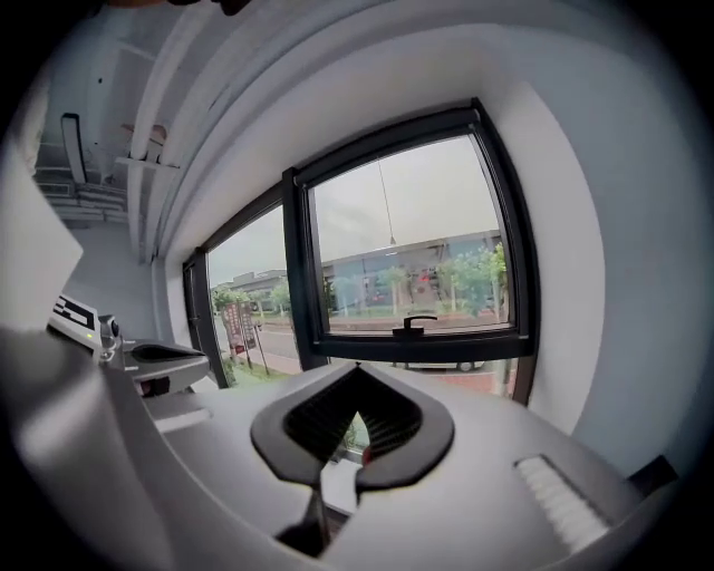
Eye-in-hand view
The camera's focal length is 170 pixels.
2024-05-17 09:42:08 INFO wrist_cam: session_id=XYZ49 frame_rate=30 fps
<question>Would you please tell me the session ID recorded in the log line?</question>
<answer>The session ID is XYZ49.</answer>
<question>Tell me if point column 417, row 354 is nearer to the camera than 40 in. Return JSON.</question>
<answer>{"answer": true}</answer>
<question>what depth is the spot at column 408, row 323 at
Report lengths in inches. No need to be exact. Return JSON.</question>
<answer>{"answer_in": 24}</answer>
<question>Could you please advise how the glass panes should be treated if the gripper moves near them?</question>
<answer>Gently, without knocking the glass.</answer>
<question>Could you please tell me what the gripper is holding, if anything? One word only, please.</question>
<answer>Nothing</answer>
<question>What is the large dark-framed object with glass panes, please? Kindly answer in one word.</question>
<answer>Window</answer>
